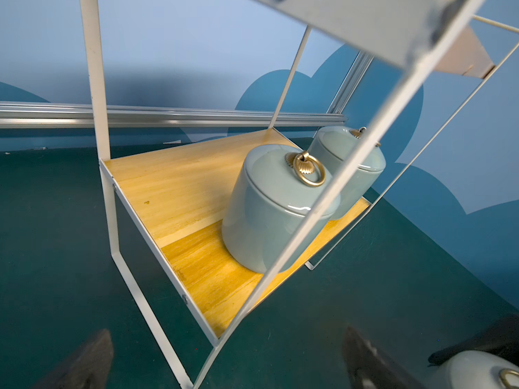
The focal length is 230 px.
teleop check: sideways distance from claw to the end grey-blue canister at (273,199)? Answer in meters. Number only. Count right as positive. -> 0.030
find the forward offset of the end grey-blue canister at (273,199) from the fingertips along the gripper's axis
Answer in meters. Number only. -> 0.070
